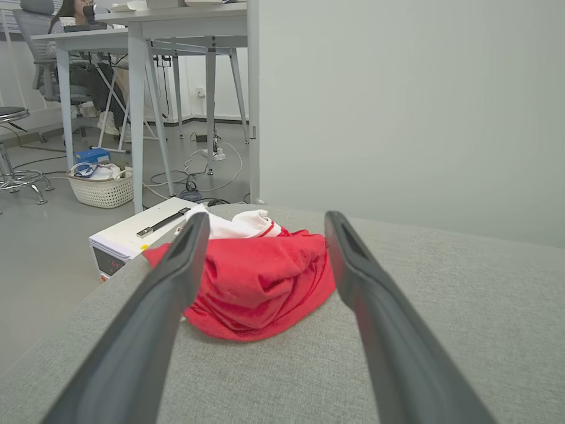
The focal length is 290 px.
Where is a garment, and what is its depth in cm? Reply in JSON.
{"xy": [266, 283], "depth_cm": 24.8}
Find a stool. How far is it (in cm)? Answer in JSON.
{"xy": [10, 180], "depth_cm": 144.1}
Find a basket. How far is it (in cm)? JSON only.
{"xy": [102, 193], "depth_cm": 132.0}
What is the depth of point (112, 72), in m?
2.21
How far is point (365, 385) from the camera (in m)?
0.23
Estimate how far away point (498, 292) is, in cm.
31.1
